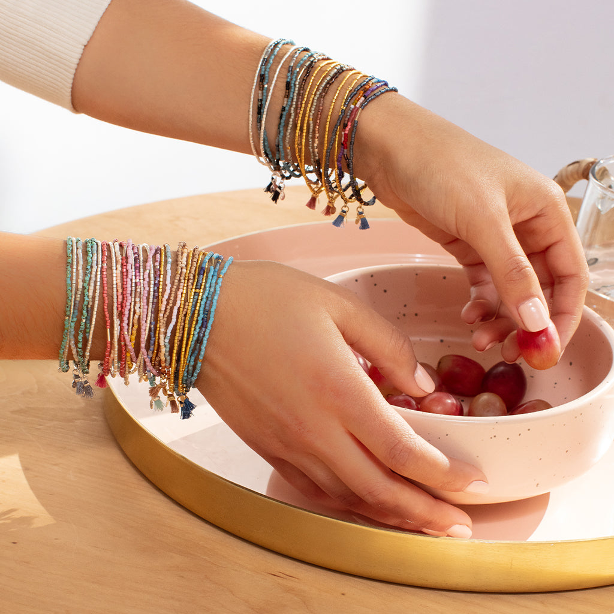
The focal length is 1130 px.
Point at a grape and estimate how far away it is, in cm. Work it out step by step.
Pixel: (506, 382)
Edge pixels: (488, 369), (523, 396)
Size in pixels = √((523 − 488)² + (396 − 369)²) = 44 px
Actual size ≈ 1.9 cm
Depth = focal length × actual size ÷ size in pixels = 1130 × 1.9 ÷ 44 = 48.8 cm
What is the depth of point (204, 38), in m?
0.52
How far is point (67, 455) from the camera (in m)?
0.46
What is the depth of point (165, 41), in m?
0.52
